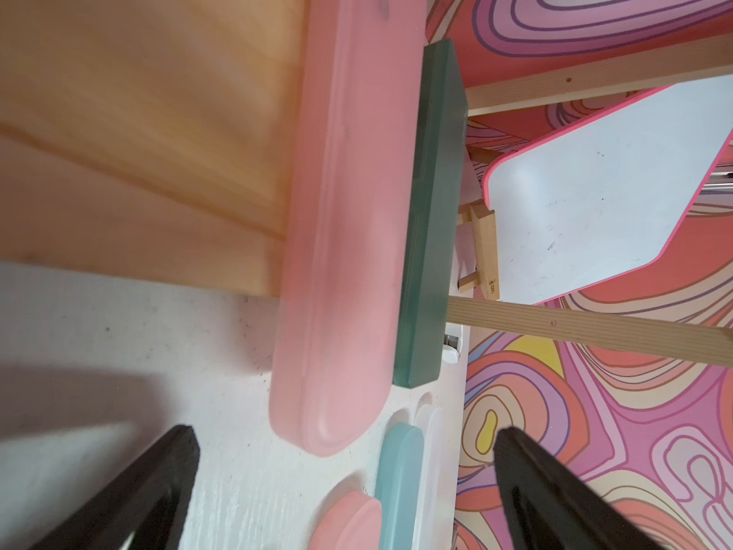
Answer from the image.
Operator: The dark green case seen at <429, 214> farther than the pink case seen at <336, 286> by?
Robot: 7 centimetres
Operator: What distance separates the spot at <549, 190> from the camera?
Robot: 38 centimetres
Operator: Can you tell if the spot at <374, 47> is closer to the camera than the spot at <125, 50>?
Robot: no
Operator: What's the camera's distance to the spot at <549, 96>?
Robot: 23 centimetres
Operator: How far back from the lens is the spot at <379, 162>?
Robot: 13 centimetres
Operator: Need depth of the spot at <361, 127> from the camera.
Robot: 12 centimetres
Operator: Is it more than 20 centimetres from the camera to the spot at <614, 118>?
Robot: yes
